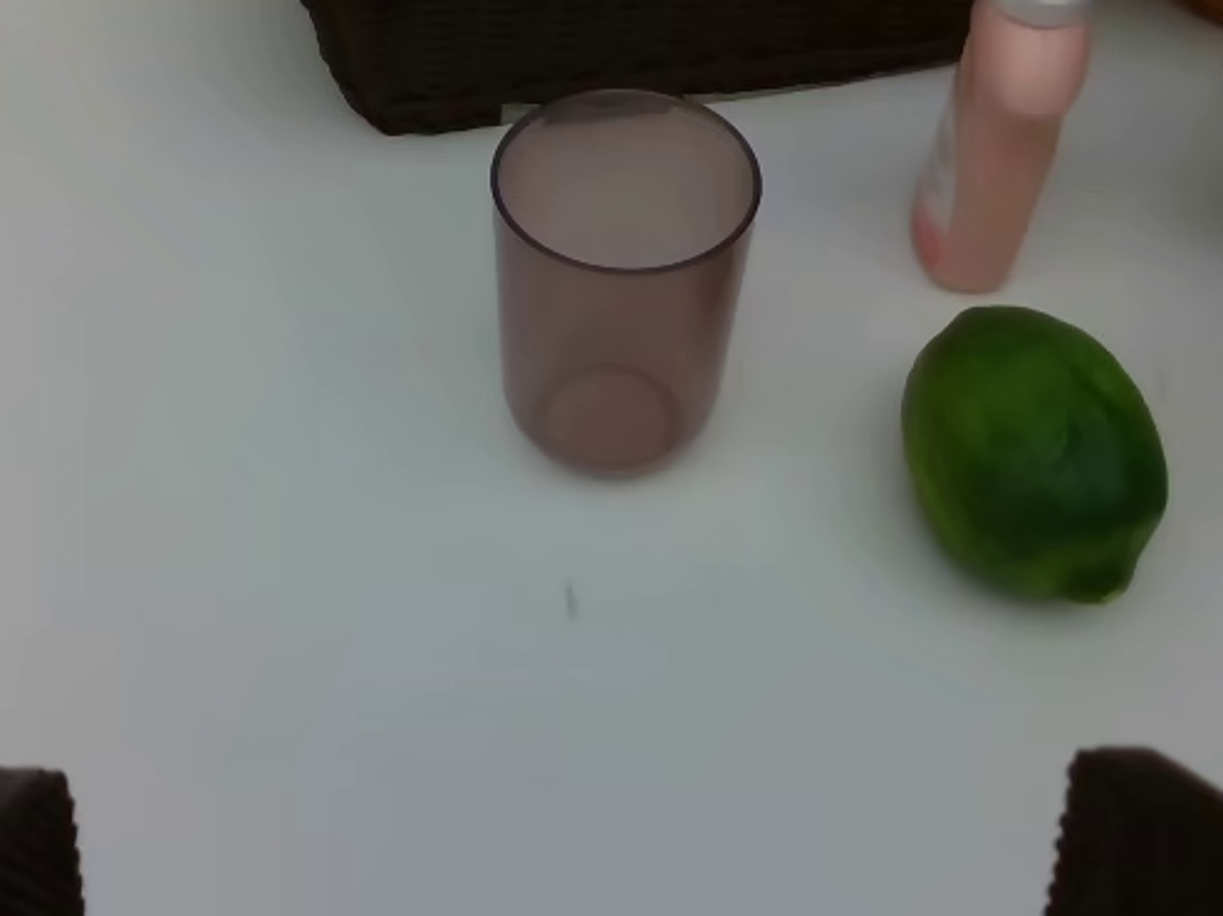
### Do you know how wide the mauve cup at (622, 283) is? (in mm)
67 mm.

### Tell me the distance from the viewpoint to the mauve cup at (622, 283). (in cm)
39.1 cm.

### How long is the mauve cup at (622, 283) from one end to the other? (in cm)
11.5 cm.

